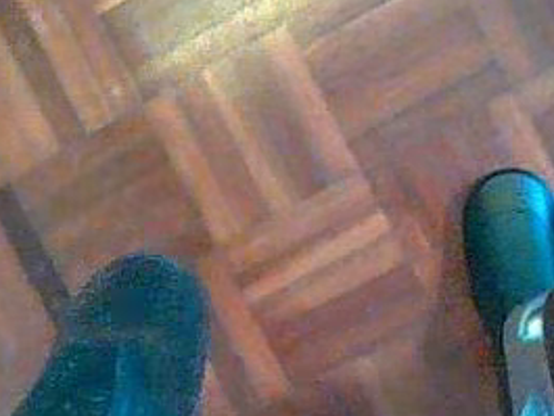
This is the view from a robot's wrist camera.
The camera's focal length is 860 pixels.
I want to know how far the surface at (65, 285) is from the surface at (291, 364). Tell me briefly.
Approximately 19 cm.
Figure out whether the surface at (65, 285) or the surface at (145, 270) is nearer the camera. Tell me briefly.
The surface at (145, 270).
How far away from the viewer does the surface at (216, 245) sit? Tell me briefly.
Depth: 66 cm.
